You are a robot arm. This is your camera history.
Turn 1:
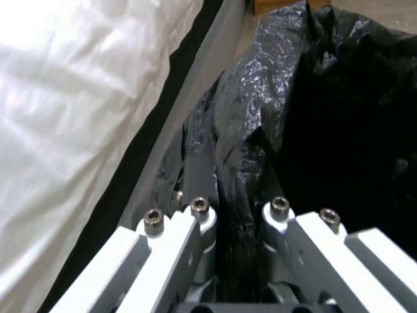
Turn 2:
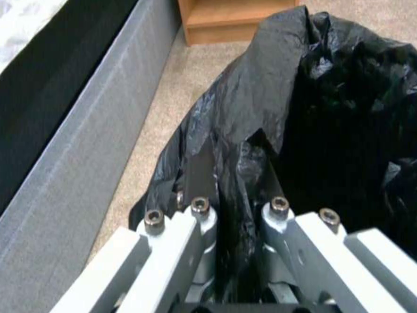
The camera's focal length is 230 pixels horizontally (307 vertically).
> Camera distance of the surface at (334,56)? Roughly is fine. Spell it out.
one hundred fifty-eight millimetres
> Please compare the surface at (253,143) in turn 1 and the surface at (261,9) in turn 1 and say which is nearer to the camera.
the surface at (253,143) in turn 1
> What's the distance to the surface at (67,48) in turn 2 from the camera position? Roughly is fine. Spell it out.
four hundred sixty millimetres
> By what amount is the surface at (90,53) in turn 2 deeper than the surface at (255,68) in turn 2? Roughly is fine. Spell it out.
three hundred ninety-four millimetres
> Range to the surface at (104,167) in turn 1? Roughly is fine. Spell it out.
three hundred fifty-nine millimetres
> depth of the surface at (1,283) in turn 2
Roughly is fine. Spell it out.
three hundred thirty-three millimetres
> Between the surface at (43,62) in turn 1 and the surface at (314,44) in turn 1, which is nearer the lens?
the surface at (314,44) in turn 1
